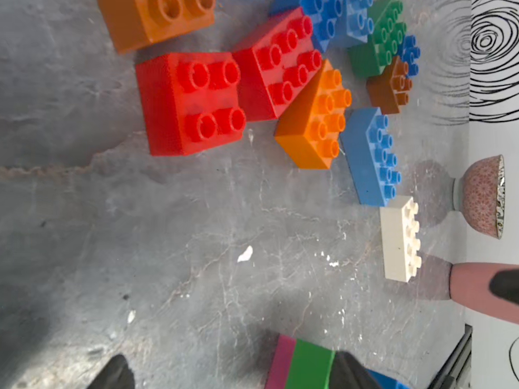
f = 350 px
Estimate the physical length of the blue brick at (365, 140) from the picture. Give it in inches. 2.8 in
